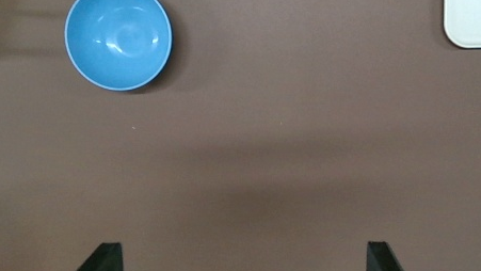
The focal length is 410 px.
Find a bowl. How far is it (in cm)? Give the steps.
Position in the image: (117, 28)
Edges: (65, 36), (171, 36)
Apparent span = 171 - 65 = 106 px
Actual span ~ 12.9 cm
Depth = focal length * actual span / apparent span = 410 * 12.9 / 106 = 49.9 cm
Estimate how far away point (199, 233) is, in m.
0.585
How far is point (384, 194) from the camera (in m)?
0.575
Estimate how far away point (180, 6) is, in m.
0.556
